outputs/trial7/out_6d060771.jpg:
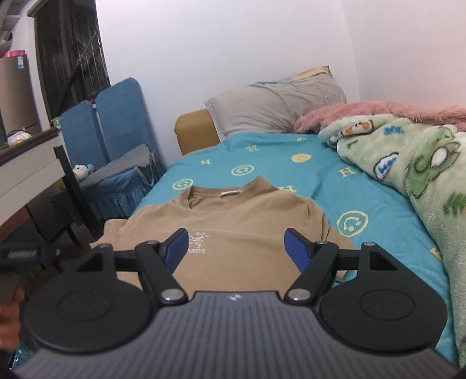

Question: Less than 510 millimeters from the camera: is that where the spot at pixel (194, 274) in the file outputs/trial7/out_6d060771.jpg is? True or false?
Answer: true

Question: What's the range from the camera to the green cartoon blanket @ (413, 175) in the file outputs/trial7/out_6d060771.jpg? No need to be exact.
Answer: 316 millimeters

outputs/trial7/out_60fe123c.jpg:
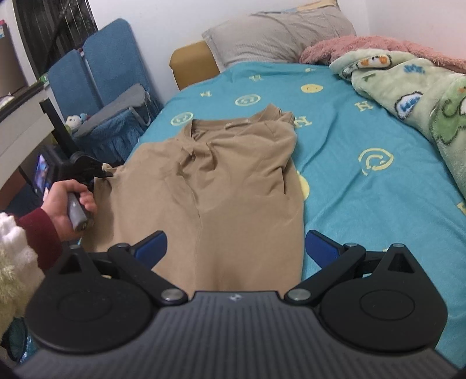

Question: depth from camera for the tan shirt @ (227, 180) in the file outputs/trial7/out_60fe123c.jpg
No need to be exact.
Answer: 319 millimeters

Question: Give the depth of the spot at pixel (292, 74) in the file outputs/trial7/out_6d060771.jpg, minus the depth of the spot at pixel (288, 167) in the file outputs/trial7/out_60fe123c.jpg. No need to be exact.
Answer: 752 millimeters

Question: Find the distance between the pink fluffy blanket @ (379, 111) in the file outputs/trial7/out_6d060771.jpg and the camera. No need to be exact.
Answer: 586 millimeters

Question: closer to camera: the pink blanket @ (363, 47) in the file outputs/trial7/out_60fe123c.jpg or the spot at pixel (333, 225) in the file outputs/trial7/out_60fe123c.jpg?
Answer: the spot at pixel (333, 225) in the file outputs/trial7/out_60fe123c.jpg

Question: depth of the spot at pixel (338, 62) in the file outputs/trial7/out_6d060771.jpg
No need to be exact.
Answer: 1017 millimeters

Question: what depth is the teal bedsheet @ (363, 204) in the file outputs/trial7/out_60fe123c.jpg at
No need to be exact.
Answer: 267 millimeters

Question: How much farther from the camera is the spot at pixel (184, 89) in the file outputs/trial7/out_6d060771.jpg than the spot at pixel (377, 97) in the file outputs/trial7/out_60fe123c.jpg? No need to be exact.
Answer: 753 millimeters

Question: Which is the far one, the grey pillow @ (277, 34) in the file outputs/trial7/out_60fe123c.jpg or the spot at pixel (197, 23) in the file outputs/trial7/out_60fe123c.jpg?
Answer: the spot at pixel (197, 23) in the file outputs/trial7/out_60fe123c.jpg

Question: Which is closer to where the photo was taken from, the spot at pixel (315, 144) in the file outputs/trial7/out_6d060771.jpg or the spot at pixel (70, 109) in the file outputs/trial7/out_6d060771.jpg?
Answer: the spot at pixel (315, 144) in the file outputs/trial7/out_6d060771.jpg

